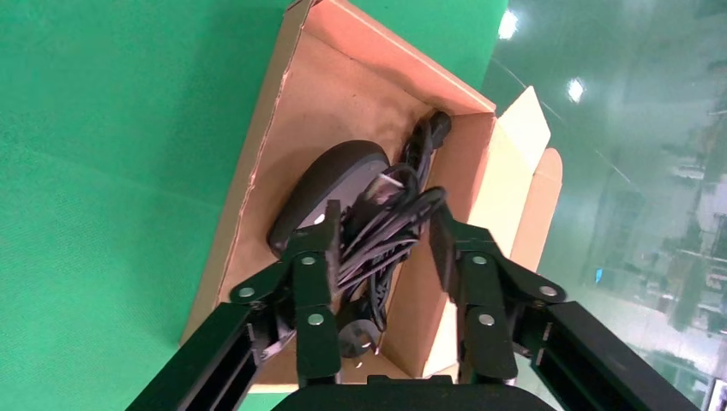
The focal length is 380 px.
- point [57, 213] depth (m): 0.181
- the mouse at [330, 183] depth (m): 0.242
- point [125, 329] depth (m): 0.204
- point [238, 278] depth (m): 0.236
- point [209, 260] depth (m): 0.222
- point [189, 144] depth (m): 0.212
